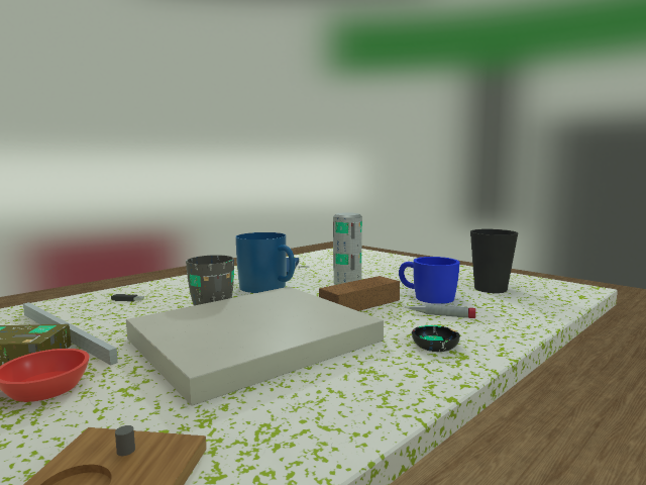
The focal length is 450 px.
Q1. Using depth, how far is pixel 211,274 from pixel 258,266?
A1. 141 millimetres.

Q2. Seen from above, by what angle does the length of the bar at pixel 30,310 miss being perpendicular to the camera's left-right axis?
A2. 50 degrees.

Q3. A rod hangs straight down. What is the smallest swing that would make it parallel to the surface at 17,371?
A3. 26 degrees.

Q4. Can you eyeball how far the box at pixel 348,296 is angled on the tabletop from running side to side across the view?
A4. 37 degrees.

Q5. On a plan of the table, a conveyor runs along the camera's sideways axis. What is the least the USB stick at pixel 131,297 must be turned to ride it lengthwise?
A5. 9 degrees.

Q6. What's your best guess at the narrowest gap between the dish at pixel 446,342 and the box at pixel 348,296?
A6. 129 millimetres.

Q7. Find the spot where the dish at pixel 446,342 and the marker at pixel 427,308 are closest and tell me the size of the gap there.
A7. 83 millimetres.

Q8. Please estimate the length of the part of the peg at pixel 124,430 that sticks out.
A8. 17 millimetres.

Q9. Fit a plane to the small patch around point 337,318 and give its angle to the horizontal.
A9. 0 degrees.

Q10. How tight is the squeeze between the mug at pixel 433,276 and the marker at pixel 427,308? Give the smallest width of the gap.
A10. 47 millimetres.

